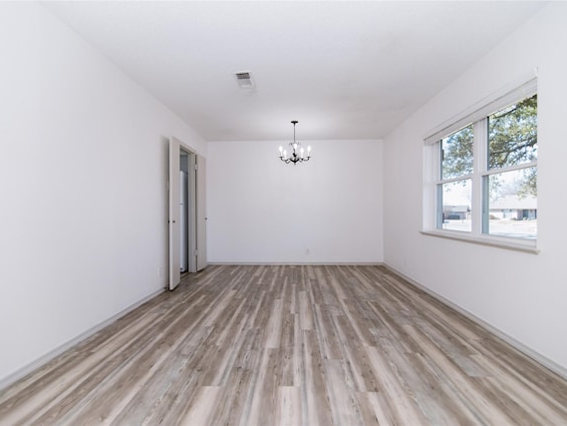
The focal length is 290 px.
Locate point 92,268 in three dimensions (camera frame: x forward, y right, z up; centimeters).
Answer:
(266, -174, -51)

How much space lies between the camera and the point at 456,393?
176cm

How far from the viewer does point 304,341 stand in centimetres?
249

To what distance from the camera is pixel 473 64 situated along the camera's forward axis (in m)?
2.96

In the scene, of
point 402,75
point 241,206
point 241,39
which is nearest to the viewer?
point 241,39

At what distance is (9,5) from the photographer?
190 centimetres

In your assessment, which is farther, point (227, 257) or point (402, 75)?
point (227, 257)

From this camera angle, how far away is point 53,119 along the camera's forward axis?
2.25 metres

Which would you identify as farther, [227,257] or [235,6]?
[227,257]

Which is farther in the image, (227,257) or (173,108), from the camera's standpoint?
(227,257)

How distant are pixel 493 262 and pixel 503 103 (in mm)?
1432

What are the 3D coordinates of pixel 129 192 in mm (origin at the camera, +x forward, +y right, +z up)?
(3292, -1738, 236)

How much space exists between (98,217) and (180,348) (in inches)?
57.0

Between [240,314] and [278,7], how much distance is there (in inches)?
112

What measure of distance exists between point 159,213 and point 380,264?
14.3ft

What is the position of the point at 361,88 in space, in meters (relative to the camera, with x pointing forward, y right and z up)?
(3.55, 0.94, 1.51)

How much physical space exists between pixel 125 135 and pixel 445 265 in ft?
13.2

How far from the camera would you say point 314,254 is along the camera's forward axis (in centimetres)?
621

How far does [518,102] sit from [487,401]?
237 cm

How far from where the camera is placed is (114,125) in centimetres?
304

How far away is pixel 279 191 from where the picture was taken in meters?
6.24

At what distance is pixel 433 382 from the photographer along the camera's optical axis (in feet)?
6.14

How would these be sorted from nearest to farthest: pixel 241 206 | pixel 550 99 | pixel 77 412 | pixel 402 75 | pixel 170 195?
pixel 77 412
pixel 550 99
pixel 402 75
pixel 170 195
pixel 241 206
